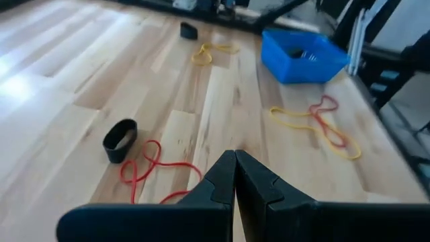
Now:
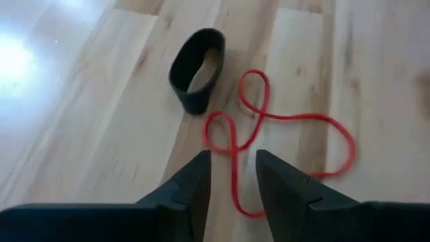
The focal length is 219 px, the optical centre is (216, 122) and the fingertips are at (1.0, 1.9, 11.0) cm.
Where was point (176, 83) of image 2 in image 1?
[107, 145]
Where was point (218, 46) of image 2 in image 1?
[133, 127]
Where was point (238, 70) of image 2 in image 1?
[144, 140]
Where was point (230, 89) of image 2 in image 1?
[138, 151]
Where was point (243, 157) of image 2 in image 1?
[139, 184]
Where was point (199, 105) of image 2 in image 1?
[119, 158]
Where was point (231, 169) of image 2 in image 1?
[132, 191]
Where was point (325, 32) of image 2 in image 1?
[195, 122]
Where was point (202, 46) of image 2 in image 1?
[124, 127]
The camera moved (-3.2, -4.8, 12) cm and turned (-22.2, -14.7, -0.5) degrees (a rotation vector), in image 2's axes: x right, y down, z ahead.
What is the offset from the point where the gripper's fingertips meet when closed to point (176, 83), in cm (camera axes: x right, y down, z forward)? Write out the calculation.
Same point in image 1: (107, 145)
Lens distortion: small
Without the rotation = (107, 145) rotated by (22.2, 14.7, 0.5) degrees = (169, 59)
Parallax in y = 59 - 83 = -24 px
Pixels from centre = 59 - 122 = -63 px
Depth = (focal length × move down - pixels from centre × move ahead) / parallax = (219 × (-4.8) - (-63) × 12) / (-24) = (-1051.2 - (-756)) / (-24) = -295.2 / (-24) = 12.3 cm
Right of the camera = (x - centre x) × depth / focal length = (176 - 216) × 12.3 / 219 = -2.2 cm
Down from the camera = (y - centre y) × depth / focal length = (83 - 122) × 12.3 / 219 = -2.2 cm
From the fingertips = (right, down, depth) - fingertips = (-2.2, -2.2, 12.3) - (1.0, 1.9, 11.0) = (-3.2, -4.1, 1.3) cm
Would the fingertips close on that exact spot? no
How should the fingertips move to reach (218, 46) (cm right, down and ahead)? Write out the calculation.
Same point in image 1: (133, 127)
Lens distortion: small
Without the rotation = (133, 127) rotated by (22.2, 14.7, 0.5) degrees = (190, 40)
Parallax in x = 190 - 218 = -28 px
Pixels from centre = 190 - 216 = -26 px
Depth = (focal length × move right - pixels from centre × move ahead) / parallax = (219 × (-3.2) - (-26) × 12) / (-28) = (-700.8 - (-312)) / (-28) = -388.8 / (-28) = 13.9 cm
Right of the camera = (x - centre x) × depth / focal length = (218 - 216) × 13.9 / 219 = 0.1 cm
Down from the camera = (y - centre y) × depth / focal length = (46 - 122) × 13.9 / 219 = -4.8 cm
From the fingertips = (right, down, depth) - fingertips = (0.1, -4.8, 13.9) - (1.0, 1.9, 11.0) = (-0.9, -6.7, 2.9) cm
Would the fingertips close on that exact spot? no
